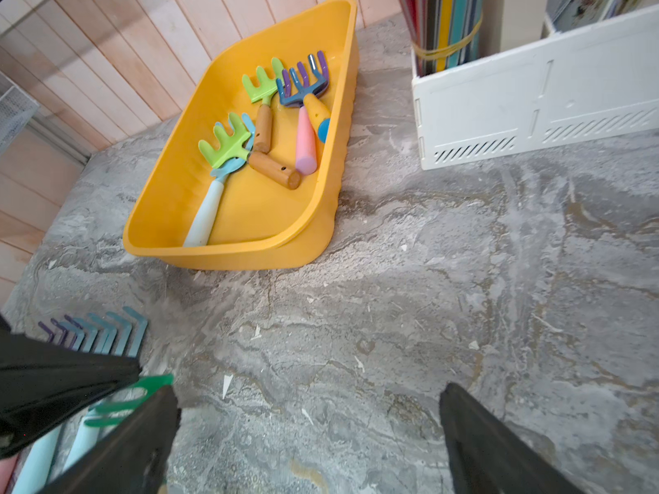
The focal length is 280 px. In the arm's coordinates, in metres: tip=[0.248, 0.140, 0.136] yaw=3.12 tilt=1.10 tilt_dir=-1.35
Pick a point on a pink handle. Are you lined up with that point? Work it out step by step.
Pink handle: at (306, 139)
Where the gripper would land if it went straight down: (391, 421)
Error right in the image ≈ -0.051 m
Error up in the image ≈ 0.266 m
Image right, in the arm's axes = (cos(yaw), sin(yaw)) = (cos(3.12), sin(3.12)) = (-1.000, 0.022)
Image up, in the arm's axes = (-sin(yaw), cos(yaw)) = (-0.022, -1.000)
Move = error right · image right + error up · image up = -0.051 · (-1.000, 0.022) + 0.266 · (-0.022, -1.000) = (0.045, -0.267) m
Target = tip + move = (0.248, 0.140) + (0.045, -0.267) = (0.293, -0.127) m
Length of the move = √(0.045² + (-0.267)²) = 0.271 m
Lined up (within 0.02 m)? 0.271 ≥ 0.02, so no
